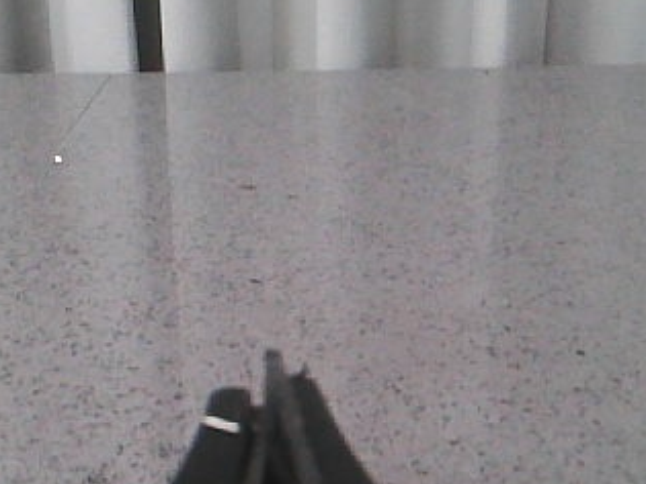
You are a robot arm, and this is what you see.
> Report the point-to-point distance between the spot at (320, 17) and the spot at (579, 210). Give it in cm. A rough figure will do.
31
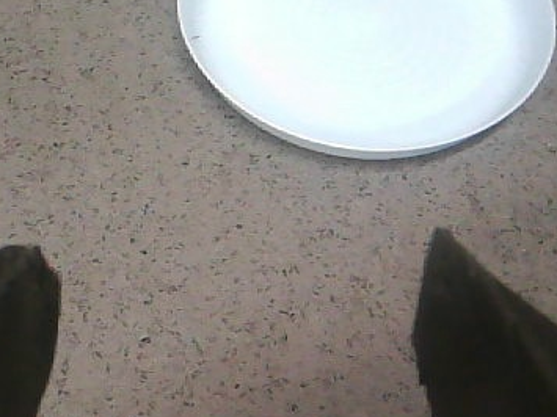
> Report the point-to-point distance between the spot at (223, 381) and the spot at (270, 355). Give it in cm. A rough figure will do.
2
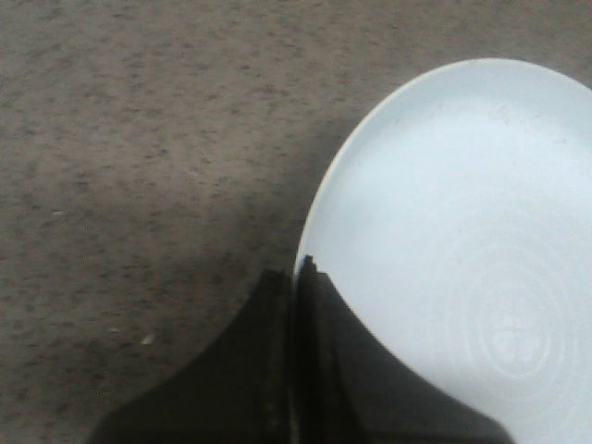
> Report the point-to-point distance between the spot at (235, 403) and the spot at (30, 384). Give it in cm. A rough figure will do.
14
